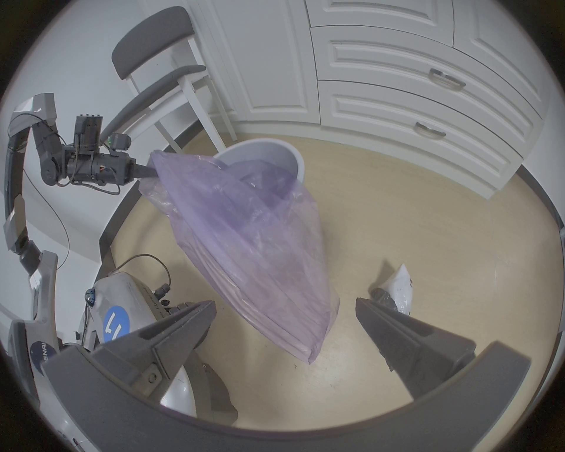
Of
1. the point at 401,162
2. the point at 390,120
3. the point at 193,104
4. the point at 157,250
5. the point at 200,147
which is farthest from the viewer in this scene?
the point at 200,147

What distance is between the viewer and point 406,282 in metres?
0.248

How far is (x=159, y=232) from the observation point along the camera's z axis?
0.585 meters

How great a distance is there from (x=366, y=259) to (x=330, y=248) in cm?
9.8

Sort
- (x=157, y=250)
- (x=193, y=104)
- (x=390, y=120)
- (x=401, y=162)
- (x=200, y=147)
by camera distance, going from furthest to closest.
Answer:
(x=200, y=147), (x=157, y=250), (x=401, y=162), (x=390, y=120), (x=193, y=104)

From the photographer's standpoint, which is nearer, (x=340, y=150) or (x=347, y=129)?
(x=347, y=129)

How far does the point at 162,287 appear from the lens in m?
0.337

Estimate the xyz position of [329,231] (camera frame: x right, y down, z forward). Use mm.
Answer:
(133, 14, 423)

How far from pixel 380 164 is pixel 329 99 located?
304 millimetres

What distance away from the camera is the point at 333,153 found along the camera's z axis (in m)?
0.569

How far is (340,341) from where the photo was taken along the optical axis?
28.8cm

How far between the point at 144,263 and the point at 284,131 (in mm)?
899

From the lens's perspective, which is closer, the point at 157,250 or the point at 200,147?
the point at 157,250

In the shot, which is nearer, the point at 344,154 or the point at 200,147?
the point at 344,154

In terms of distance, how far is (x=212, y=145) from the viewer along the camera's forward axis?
0.827 meters

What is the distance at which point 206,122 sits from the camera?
0.370 meters

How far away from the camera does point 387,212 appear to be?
406 millimetres

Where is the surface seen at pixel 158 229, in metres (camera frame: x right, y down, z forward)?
(-0.584, 0.014, 0.597)

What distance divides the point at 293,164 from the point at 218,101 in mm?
660

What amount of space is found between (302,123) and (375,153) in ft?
1.097

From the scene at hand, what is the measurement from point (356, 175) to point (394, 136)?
0.208 meters

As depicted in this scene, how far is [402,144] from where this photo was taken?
16.91 inches

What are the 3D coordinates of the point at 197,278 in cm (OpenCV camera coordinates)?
(-27.3, 16.8, 43.9)
